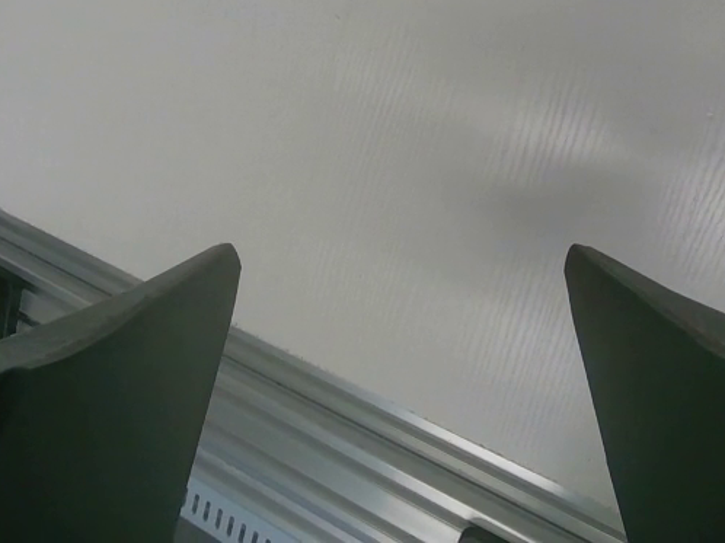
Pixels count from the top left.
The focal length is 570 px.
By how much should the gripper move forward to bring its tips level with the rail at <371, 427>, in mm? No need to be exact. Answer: Approximately 40 mm.
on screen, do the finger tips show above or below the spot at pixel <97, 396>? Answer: Above.
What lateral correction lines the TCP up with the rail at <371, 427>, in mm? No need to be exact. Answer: 19 mm left.
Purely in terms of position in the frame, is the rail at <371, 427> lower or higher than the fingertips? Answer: Lower.
